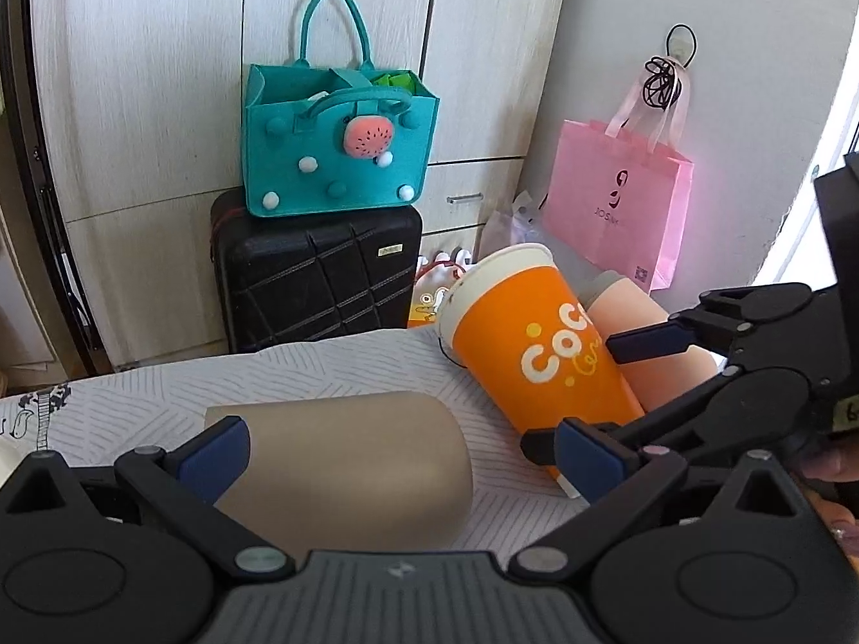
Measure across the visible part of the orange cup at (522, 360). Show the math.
Actual span ~ 7.2 cm
Edges: (482, 385), (589, 321)
Span in the image = sqrt((589 - 482)**2 + (385 - 321)**2) = 125 px
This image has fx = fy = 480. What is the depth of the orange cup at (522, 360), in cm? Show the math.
Depth = focal length * actual span / span in the image = 480 * 7.2 / 125 = 27.6 cm
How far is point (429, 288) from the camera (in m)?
1.21
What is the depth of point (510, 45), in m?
0.92
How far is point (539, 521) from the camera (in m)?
0.24
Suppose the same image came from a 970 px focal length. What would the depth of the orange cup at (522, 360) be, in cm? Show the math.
Depth = focal length * actual span / span in the image = 970 * 7.2 / 125 = 55.9 cm
